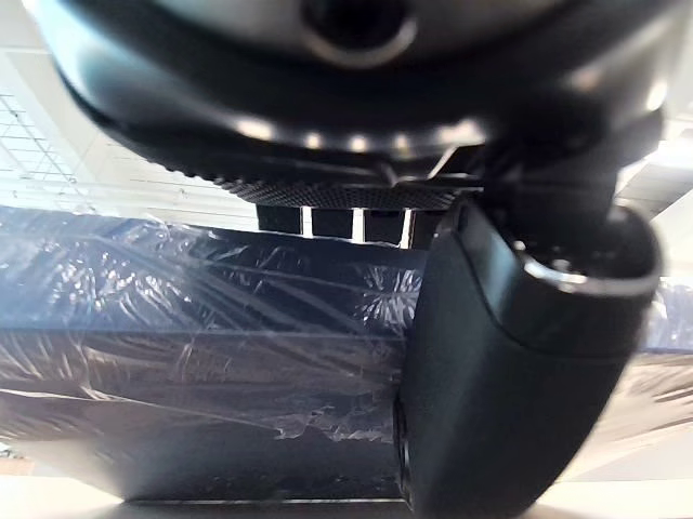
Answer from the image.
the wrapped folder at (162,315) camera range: 3.1 in
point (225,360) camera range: 3.3 in
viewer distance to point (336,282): 3.5 in
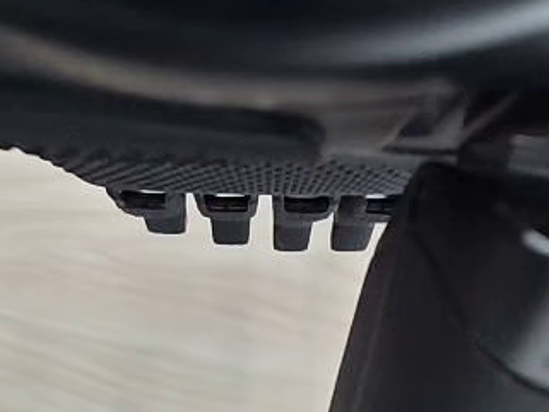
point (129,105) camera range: 2.2 in
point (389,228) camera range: 2.5 in
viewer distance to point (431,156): 2.4 in
